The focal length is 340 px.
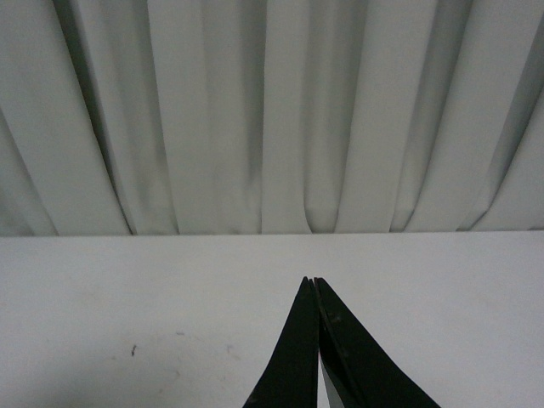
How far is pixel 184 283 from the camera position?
1.592ft

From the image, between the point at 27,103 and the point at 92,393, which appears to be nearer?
the point at 92,393

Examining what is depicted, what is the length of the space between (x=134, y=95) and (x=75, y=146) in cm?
12.1

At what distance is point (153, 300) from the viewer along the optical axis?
455mm

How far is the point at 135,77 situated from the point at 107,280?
0.29m

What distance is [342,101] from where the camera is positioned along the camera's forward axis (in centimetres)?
49.0

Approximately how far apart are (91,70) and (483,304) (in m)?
0.62

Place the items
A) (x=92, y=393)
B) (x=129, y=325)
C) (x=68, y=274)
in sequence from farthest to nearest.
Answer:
(x=68, y=274) > (x=129, y=325) > (x=92, y=393)

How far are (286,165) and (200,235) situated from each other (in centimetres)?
20.0

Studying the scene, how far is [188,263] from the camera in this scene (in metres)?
0.52

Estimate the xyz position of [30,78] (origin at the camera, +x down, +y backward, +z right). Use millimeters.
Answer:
(-172, -445, -321)

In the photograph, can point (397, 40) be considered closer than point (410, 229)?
Yes

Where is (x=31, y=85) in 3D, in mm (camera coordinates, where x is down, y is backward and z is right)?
(-165, -450, -324)

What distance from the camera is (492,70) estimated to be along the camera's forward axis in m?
0.44

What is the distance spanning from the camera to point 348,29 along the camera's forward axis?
437 millimetres

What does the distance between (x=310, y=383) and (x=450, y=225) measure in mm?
613

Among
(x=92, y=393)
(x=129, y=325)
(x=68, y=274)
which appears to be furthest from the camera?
(x=68, y=274)

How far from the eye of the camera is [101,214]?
0.57 m

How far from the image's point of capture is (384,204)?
1.840 feet

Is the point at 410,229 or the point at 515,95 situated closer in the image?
the point at 515,95

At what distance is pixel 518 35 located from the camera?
0.42 metres

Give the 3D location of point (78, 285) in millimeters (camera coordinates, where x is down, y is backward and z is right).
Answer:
(110, -481, -277)

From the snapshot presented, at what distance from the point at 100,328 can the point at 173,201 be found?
0.22 m
